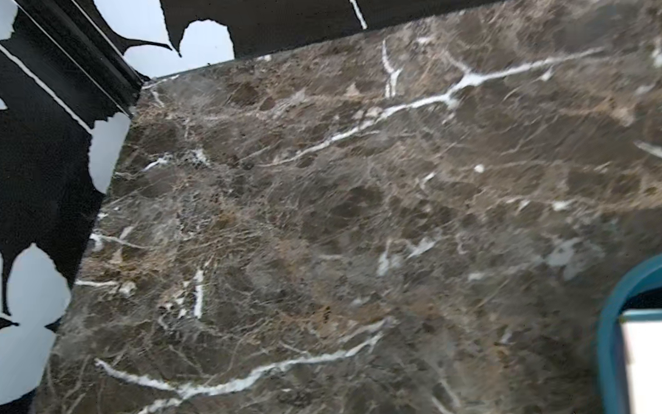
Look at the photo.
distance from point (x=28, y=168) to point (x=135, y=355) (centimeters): 22.0
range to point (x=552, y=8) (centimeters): 35.5
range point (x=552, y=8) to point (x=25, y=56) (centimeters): 49.5
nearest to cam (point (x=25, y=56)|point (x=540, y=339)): point (x=540, y=339)
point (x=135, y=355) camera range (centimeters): 31.7
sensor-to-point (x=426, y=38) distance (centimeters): 38.6
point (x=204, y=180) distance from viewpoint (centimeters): 39.0
